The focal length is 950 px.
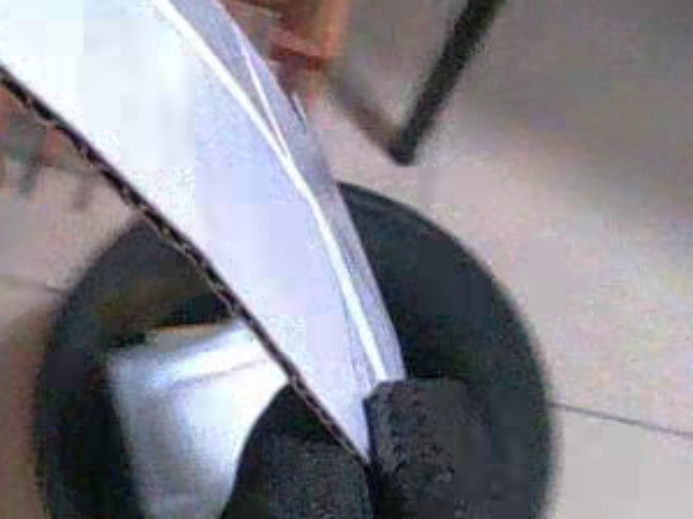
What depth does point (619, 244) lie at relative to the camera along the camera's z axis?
0.790m

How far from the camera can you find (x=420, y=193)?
75.0 centimetres

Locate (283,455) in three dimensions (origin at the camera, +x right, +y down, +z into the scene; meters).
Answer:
(-0.005, 0.015, 0.073)

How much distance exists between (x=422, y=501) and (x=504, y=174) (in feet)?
2.367

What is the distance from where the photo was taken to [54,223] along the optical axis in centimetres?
67.4

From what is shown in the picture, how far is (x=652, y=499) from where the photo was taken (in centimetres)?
70.0

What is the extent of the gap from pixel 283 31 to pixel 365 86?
30.4 centimetres

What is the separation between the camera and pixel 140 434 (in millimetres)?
522

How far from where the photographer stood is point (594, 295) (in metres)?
0.761

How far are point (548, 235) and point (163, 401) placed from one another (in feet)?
1.207

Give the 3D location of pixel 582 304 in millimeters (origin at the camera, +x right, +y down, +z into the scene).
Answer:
(183, 36, 753)

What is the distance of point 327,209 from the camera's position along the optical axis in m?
0.102

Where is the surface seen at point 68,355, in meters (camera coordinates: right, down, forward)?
(-0.146, 0.050, 0.486)

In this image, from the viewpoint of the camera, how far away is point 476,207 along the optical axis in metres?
0.757

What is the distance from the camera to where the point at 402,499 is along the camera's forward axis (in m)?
0.071
